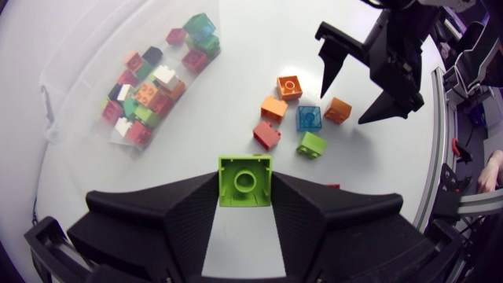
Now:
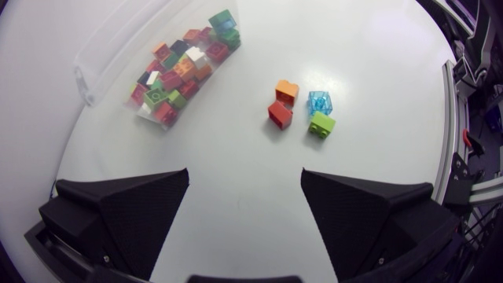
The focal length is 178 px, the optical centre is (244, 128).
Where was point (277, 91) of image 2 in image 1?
[263, 109]
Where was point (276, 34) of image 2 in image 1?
[259, 38]
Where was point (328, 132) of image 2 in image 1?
[318, 154]
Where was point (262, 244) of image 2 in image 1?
[252, 266]
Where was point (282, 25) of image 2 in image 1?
[266, 28]
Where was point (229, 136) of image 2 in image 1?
[209, 158]
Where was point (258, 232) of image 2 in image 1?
[248, 256]
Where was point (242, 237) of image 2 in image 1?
[231, 261]
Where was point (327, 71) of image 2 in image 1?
[315, 82]
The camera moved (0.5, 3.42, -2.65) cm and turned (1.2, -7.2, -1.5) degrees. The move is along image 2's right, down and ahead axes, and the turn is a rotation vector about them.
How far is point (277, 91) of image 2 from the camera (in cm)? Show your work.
Same point in image 1: (263, 109)
Lens distortion: small
With the camera's turn undone = (263, 109) rotated by (-1.2, 7.2, 1.5) degrees = (286, 113)
Disparity in y = 113 - 91 = 22 px
Pixels from centre = 113 - 128 = -15 px
Depth = (focal length · move down - pixels from centre · move ahead) / disparity = (178 · 3.42 - (-15) · (-2.65)) / 22 = (608.76 - 39.75) / 22 = 569.01 / 22 = 25.9 cm
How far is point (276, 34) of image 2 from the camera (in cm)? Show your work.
Same point in image 1: (259, 38)
Lens distortion: too large to triangulate
Depth ≈ 33.0 cm
